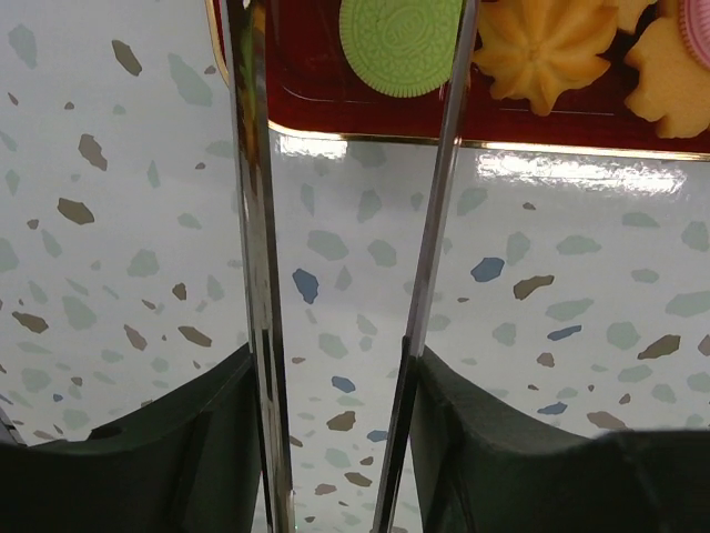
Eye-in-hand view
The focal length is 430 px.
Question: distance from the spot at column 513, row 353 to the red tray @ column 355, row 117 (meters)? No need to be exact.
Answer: About 0.14 m, straight-line.

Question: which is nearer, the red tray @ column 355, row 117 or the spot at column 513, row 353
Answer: The red tray @ column 355, row 117, by the look of it.

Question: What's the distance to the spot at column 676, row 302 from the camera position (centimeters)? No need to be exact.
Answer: It's 19 cm away.

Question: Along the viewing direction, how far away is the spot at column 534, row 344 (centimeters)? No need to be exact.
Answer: Close to 22 cm.

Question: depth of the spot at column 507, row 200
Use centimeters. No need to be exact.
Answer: I'd estimate 18 cm.

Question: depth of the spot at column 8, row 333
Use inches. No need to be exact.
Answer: 11 in.

